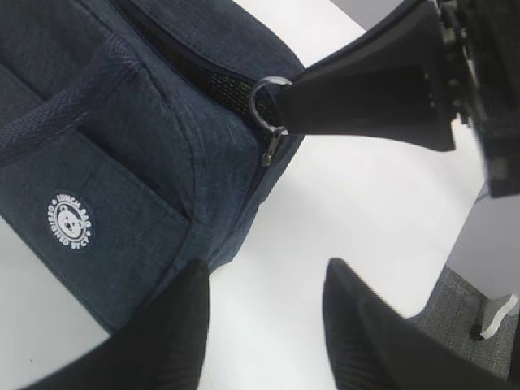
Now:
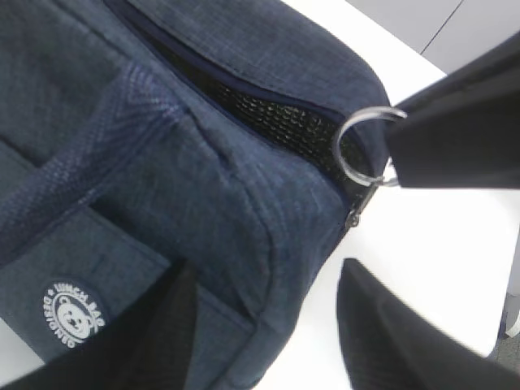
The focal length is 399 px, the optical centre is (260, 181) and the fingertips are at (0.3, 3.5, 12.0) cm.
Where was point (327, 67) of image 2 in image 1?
[263, 53]
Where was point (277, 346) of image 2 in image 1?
[205, 236]
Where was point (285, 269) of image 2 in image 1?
[201, 172]
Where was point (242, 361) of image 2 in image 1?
[182, 250]
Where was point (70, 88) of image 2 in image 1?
[75, 50]
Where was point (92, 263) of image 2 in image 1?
[84, 179]
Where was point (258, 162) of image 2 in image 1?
[189, 103]
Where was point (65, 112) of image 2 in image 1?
[73, 69]
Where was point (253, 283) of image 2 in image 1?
[188, 188]
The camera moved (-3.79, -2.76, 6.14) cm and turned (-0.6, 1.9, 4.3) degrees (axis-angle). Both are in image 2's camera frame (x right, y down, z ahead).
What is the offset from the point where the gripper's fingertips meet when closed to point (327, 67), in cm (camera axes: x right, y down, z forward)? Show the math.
Match in image 1: (263, 53)
Lens distortion: small
Without the rotation = (263, 53) rotated by (0.6, -1.9, -4.3) degrees = (240, 49)
Shift in x = 240 − 327 = -87 px
Pixels from centre = 240 − 260 = -20 px
Depth = (focal length × move right − pixels from centre × move ahead) ÷ shift = (399 × (-3.79) − (-20) × 6.14) ÷ (-87) = (-1512.21 − (-122.8)) ÷ (-87) = -1389.41 ÷ (-87) = 16.0 cm
Right of the camera = (x − centre x) × depth ÷ focal length = (327 − 260) × 16.0 ÷ 399 = 2.7 cm
Down from the camera = (y − centre y) × depth ÷ focal length = (67 − 181) × 16.0 ÷ 399 = -4.6 cm
From the fingertips = (right, down, depth) − fingertips = (2.7, -4.6, 16.0) − (0.3, 3.5, 12.0) = (2.4, -8.1, 4.0) cm
Between the fingers? no
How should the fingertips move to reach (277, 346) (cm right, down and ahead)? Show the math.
Match in image 1: (205, 236)
Lens distortion: small
Without the rotation = (205, 236) rotated by (0.6, -1.9, -4.3) degrees = (196, 236)
Shift in y = 236 − 346 = -110 px
Pixels from centre = 236 − 181 = 55 px
Depth = (focal length × move down − pixels from centre × move ahead) ÷ shift = (399 × (-2.76) − 55 × 6.14) ÷ (-110) = (-1101.24 − 337.7) ÷ (-110) = -1438.94 ÷ (-110) = 13.1 cm
Right of the camera = (x − centre x) × depth ÷ focal length = (277 − 260) × 13.1 ÷ 399 = 0.6 cm
Down from the camera = (y − centre y) × depth ÷ focal length = (346 − 181) × 13.1 ÷ 399 = 5.4 cm
From the fingertips = (right, down, depth) − fingertips = (0.6, 5.4, 13.1) − (0.3, 3.5, 12.0) = (0.3, 1.9, 1.1) cm
Between the fingers? no
